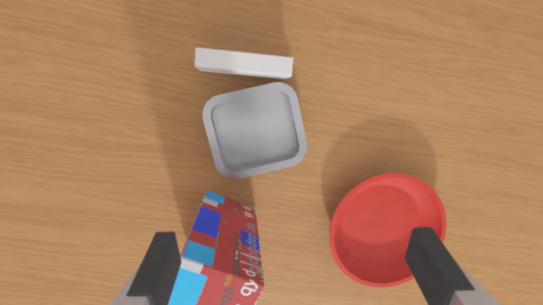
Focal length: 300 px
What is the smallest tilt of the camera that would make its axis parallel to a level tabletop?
78 degrees.
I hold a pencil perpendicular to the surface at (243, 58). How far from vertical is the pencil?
0 degrees.
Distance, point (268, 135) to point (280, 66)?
3 inches.
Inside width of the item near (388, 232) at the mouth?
4 inches.
